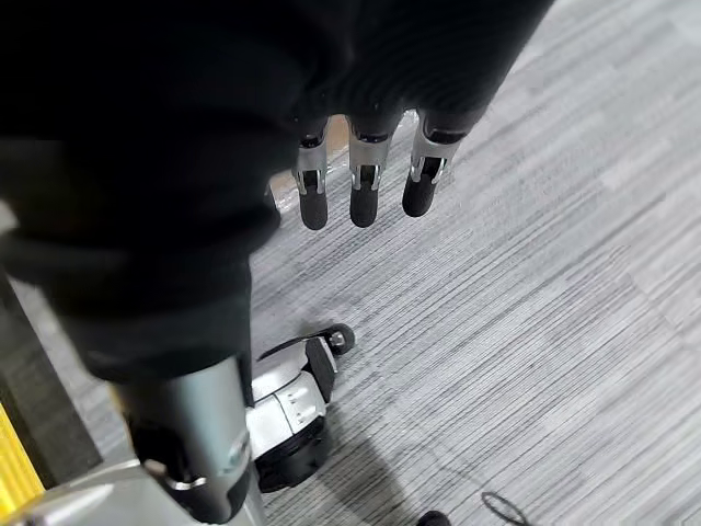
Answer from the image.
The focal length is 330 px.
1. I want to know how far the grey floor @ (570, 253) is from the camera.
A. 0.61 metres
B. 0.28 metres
A. 0.61 metres
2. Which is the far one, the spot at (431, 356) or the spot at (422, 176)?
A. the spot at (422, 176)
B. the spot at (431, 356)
B. the spot at (431, 356)
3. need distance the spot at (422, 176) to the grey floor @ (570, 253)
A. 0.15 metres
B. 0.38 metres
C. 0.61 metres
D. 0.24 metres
C. 0.61 metres
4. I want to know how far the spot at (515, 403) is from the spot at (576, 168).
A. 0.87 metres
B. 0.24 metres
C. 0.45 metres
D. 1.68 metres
C. 0.45 metres
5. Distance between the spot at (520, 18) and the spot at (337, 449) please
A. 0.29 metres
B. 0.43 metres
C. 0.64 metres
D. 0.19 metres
C. 0.64 metres
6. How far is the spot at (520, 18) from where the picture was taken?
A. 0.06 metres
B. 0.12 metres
A. 0.06 metres
